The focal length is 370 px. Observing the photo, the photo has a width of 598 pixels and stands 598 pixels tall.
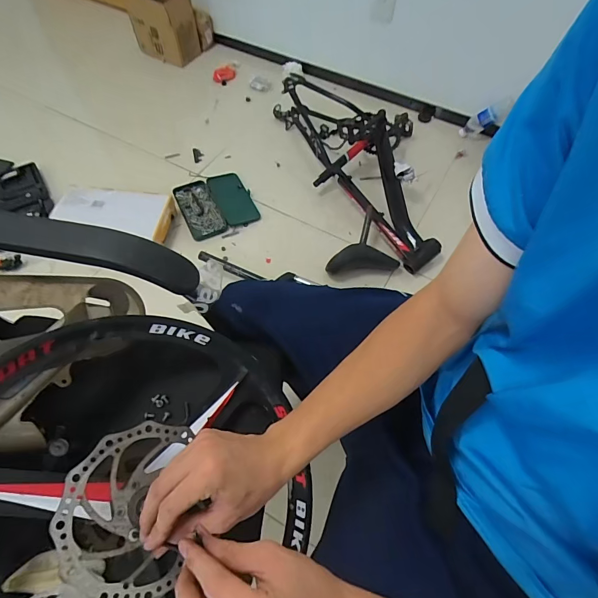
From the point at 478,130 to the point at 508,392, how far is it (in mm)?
1474

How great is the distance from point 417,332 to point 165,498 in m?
0.265

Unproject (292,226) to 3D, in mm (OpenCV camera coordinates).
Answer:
(-23, -253, 1294)

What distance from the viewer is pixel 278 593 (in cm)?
24.3

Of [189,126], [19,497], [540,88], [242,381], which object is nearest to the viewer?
[540,88]

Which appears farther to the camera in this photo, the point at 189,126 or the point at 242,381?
the point at 189,126

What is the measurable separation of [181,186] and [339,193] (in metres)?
0.563

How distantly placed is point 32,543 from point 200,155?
4.179 feet

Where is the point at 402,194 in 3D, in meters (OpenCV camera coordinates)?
(0.371, -0.375, 1.332)

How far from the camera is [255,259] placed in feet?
3.910

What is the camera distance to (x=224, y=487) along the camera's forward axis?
30.7 centimetres

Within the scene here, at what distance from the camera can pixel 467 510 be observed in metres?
0.394

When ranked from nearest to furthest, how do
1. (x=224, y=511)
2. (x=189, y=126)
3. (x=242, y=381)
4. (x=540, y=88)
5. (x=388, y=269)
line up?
(x=540, y=88), (x=224, y=511), (x=242, y=381), (x=388, y=269), (x=189, y=126)

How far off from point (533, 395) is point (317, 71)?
176.6 centimetres

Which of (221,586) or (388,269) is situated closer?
(221,586)

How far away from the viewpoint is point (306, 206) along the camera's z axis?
52.50 inches

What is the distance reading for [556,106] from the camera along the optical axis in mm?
216

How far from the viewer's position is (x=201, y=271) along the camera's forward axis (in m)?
0.471

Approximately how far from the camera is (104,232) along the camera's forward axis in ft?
1.328

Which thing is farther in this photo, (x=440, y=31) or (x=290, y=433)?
(x=440, y=31)

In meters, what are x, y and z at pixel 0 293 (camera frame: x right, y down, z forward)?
(-0.340, -0.006, 0.423)

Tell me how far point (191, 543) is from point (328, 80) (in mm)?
1818

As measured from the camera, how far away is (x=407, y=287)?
1148 mm
